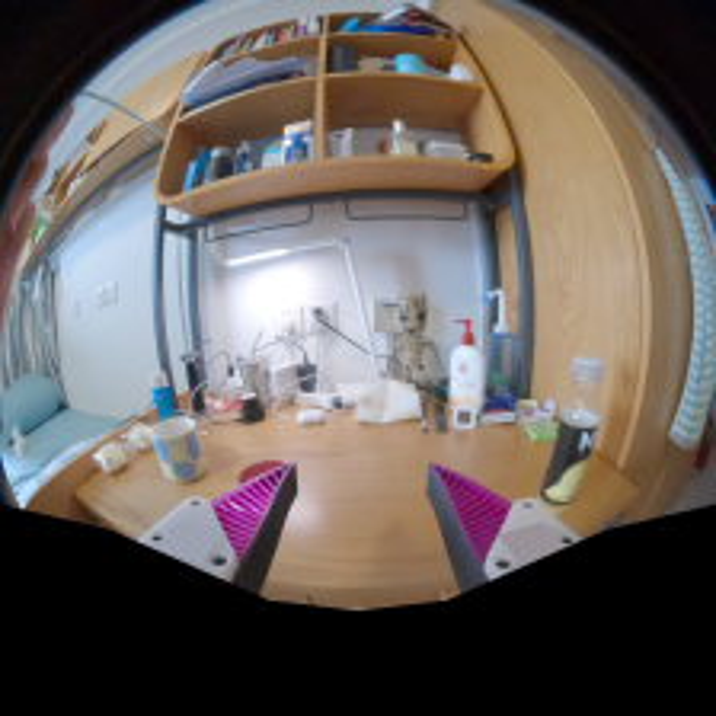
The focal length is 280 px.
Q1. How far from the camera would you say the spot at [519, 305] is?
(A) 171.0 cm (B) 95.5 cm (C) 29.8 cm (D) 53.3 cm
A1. (D) 53.3 cm

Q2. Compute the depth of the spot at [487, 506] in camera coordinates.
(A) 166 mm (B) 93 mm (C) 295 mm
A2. (B) 93 mm

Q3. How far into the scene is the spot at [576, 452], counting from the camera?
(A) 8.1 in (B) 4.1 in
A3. (A) 8.1 in

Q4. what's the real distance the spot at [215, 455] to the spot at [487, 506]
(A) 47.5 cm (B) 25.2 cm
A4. (A) 47.5 cm

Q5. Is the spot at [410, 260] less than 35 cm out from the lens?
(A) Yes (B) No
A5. (B) No

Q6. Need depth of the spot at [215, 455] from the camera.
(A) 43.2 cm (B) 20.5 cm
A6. (A) 43.2 cm

